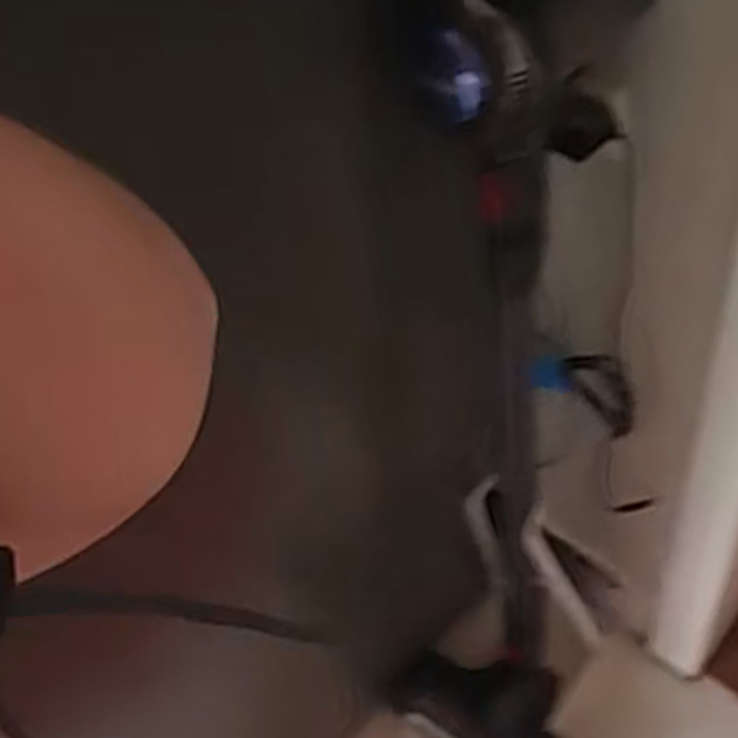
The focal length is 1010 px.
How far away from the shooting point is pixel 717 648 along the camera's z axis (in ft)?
4.38

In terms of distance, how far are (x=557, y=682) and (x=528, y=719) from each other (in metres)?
0.06

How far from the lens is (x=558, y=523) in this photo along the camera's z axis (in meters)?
1.24

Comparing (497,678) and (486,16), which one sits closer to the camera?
(486,16)

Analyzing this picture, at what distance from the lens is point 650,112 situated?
0.81m

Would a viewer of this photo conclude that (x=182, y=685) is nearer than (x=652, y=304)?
No

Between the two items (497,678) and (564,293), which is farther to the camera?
(497,678)

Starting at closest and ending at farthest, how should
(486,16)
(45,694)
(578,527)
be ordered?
(486,16)
(45,694)
(578,527)

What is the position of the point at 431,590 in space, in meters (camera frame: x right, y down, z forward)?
(0.079, 0.269, 1.272)

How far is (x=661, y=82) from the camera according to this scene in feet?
2.58

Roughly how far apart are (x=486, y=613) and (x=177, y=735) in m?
0.39

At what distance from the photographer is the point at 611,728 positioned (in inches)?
50.75

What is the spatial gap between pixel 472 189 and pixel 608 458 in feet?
1.50

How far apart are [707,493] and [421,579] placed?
365 millimetres

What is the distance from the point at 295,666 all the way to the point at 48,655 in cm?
29.2

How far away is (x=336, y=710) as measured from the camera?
4.194ft

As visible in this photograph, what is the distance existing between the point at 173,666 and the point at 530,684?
0.44m

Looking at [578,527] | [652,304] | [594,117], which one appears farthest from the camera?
[578,527]

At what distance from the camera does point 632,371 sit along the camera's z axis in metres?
1.00

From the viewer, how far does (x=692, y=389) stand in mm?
986

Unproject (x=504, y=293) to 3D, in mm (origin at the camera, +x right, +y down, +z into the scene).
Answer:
(118, -66, 879)

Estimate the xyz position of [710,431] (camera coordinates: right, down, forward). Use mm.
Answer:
(344, 62, 1013)

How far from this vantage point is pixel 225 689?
1.21m
